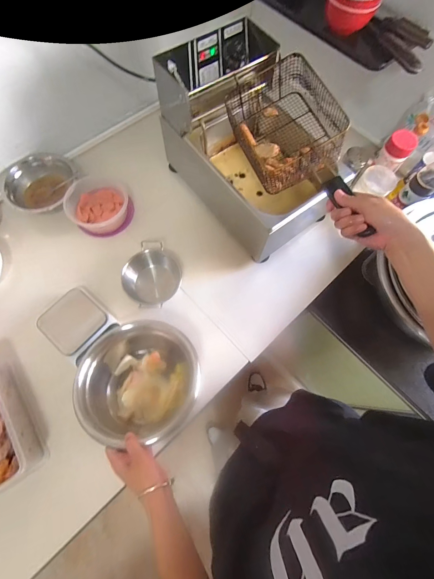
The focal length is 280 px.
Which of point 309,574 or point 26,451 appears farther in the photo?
point 26,451

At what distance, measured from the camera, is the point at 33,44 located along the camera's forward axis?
64.1 cm

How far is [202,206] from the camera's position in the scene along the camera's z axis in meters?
0.811

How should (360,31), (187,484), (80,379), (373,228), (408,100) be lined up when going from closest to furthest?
1. (373,228)
2. (80,379)
3. (360,31)
4. (408,100)
5. (187,484)

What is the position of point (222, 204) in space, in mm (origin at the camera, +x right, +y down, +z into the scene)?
(16, -236, 776)

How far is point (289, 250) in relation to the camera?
72.9cm

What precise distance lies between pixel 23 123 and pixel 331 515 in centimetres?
97.0

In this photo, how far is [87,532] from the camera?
1132 mm

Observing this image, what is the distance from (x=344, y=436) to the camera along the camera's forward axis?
14.13 inches

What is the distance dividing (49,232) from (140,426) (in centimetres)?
57.5

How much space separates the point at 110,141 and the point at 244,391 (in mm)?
1167

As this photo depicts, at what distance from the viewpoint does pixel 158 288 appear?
709 millimetres

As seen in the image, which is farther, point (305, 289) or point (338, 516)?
point (305, 289)

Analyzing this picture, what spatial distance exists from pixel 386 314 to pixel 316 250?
0.237 metres

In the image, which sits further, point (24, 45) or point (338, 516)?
point (24, 45)

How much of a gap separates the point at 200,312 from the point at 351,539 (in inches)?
20.19

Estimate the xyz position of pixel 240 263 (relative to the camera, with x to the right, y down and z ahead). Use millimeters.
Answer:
(61, -68, 720)

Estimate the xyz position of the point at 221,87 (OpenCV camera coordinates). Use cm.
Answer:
(1.0, -44.7, 61.6)

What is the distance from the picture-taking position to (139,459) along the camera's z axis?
1.419 ft

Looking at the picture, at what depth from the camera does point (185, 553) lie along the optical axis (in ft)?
1.244

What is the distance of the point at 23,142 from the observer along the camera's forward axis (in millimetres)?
724

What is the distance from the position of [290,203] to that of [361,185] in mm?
198

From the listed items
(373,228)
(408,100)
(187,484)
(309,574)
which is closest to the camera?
(309,574)
